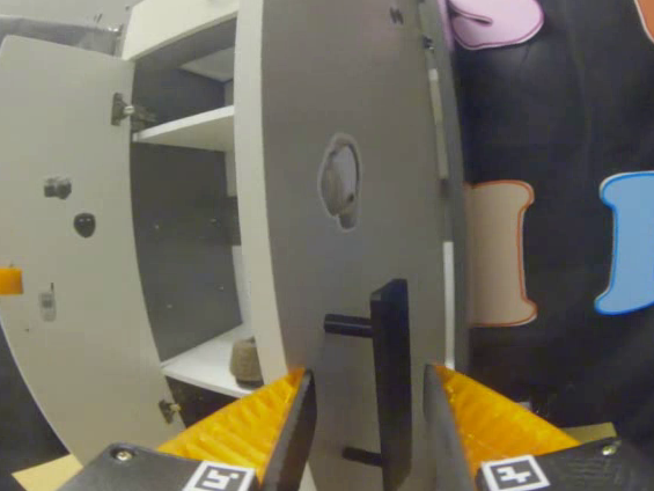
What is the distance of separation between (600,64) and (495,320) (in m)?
0.594

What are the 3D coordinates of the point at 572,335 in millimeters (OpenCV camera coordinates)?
(469, 211, 590)

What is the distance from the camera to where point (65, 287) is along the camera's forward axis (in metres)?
0.425

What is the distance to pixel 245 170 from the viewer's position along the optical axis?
5.34 inches

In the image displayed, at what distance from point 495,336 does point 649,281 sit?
0.337m

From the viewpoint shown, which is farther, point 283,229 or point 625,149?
point 625,149

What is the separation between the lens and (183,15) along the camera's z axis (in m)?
0.437

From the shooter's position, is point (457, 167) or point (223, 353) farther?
point (223, 353)

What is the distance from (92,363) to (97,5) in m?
1.235

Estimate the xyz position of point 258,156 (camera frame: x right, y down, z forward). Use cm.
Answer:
(-2.6, -3.7, 13.3)

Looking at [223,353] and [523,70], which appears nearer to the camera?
[523,70]

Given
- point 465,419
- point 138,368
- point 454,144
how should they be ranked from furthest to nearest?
point 138,368 > point 454,144 > point 465,419

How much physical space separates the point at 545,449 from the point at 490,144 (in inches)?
24.64

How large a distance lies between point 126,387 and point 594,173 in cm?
89.6

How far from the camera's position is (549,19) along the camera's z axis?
478mm

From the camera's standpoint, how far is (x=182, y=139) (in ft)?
1.925

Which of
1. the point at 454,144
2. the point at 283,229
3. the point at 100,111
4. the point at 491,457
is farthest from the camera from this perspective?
the point at 100,111

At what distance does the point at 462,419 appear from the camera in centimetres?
9.8

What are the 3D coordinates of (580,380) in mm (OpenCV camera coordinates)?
(515, 336, 597)

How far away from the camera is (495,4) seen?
515 millimetres

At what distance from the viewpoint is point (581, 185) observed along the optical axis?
53.3 cm

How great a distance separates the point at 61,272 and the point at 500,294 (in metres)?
0.727

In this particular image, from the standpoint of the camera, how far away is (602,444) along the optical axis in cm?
6.0
